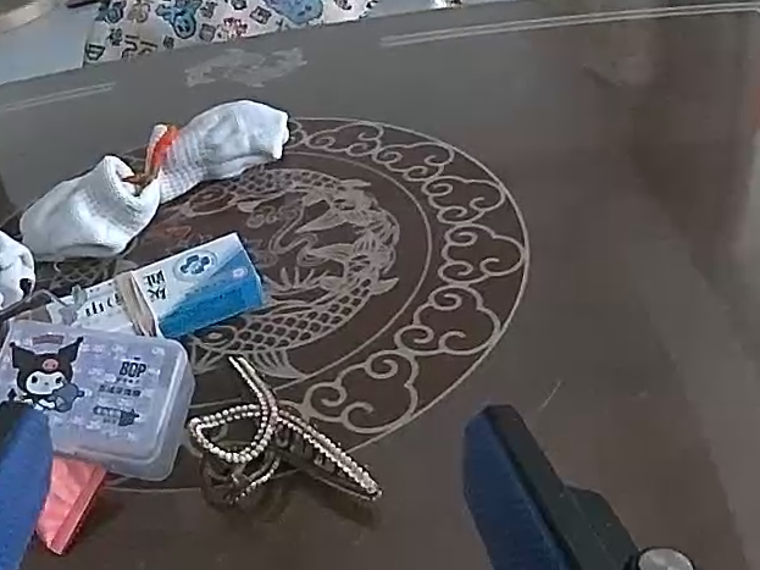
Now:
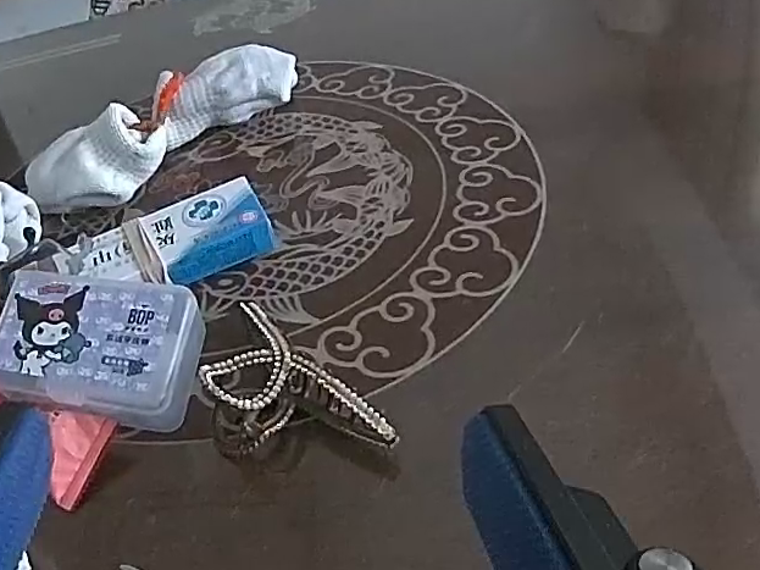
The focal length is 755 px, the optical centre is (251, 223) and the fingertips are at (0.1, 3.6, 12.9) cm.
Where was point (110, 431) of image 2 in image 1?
[100, 478]
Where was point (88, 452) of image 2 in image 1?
[78, 498]
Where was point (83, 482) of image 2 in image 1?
[73, 527]
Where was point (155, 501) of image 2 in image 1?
[144, 547]
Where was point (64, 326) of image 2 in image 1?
[57, 376]
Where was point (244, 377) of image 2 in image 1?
[232, 430]
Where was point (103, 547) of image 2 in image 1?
out of view
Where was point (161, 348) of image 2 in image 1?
[152, 400]
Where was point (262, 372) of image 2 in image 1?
[250, 426]
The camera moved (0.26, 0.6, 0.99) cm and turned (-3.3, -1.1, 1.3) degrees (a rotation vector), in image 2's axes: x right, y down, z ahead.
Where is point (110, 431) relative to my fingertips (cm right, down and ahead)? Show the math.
In image 1: (100, 478)
Lens distortion: too large to triangulate
Depth: about 31.7 cm
Right of the camera: about -6.2 cm
Down from the camera: about 9.1 cm
Offset = (right, down, depth) - fingertips = (-6.2, 9.1, 31.7) - (0.1, 3.6, 12.9) = (-6.3, 5.5, 18.8) cm
Would closing now pinch that exact spot? no
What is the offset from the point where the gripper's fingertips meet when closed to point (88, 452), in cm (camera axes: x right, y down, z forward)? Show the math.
In image 1: (78, 498)
Lens distortion: too large to triangulate
Depth: about 31.2 cm
Right of the camera: about -7.1 cm
Down from the camera: about 9.9 cm
Offset = (right, down, depth) - fingertips = (-7.1, 9.9, 31.2) - (0.1, 3.6, 12.9) = (-7.2, 6.3, 18.3) cm
Would closing now pinch that exact spot? no
